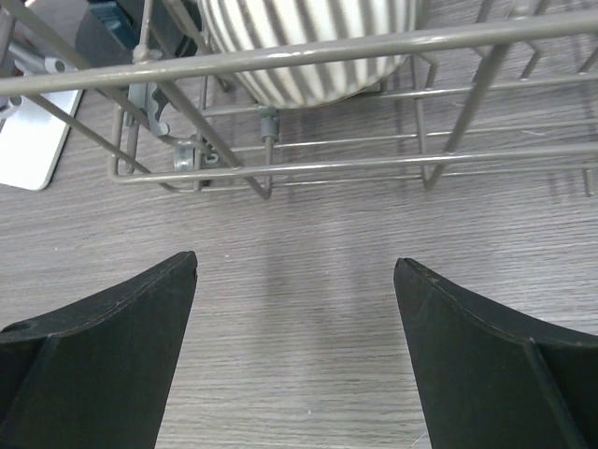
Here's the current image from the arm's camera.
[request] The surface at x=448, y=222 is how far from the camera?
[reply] 22.3 cm
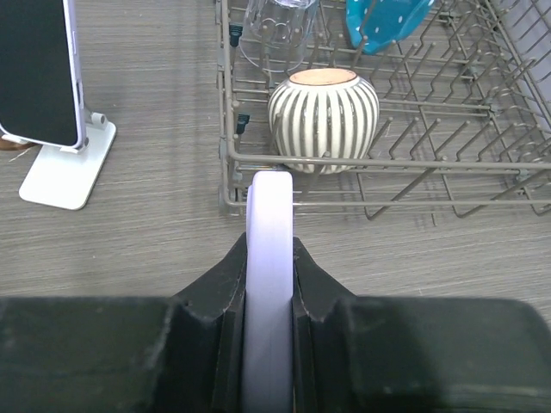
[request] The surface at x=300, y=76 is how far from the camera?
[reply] 29.8 cm
